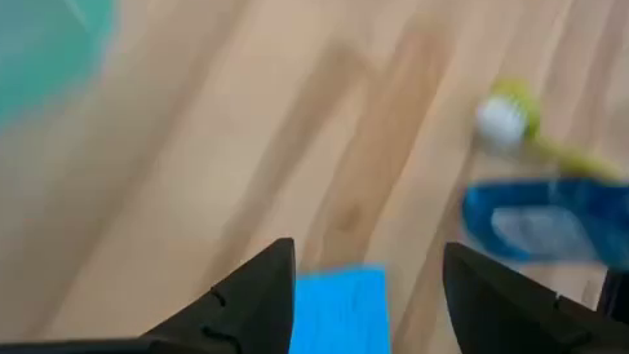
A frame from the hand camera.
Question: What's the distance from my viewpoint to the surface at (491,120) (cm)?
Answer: approx. 27.3 cm

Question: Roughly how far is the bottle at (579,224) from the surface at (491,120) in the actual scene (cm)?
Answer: approx. 8.8 cm

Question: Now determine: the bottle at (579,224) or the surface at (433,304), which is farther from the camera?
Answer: the surface at (433,304)

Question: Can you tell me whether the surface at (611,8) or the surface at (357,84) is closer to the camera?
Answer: the surface at (357,84)

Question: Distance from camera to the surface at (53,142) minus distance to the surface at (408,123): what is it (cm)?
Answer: approx. -5.8 cm

